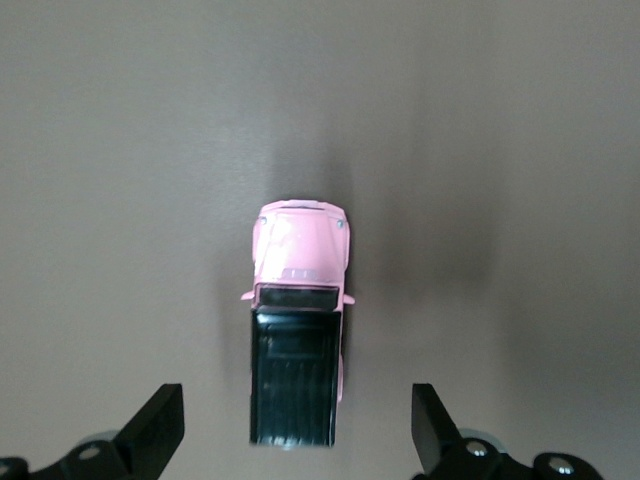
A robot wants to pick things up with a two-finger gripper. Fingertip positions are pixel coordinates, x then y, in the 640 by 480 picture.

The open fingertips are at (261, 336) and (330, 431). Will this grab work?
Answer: No

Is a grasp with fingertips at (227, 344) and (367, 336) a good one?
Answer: Yes

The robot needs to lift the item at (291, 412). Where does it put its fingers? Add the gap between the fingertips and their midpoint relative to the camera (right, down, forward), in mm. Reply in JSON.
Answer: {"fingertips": [[238, 311], [359, 314]], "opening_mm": 66, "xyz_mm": [-13, 37, 212]}

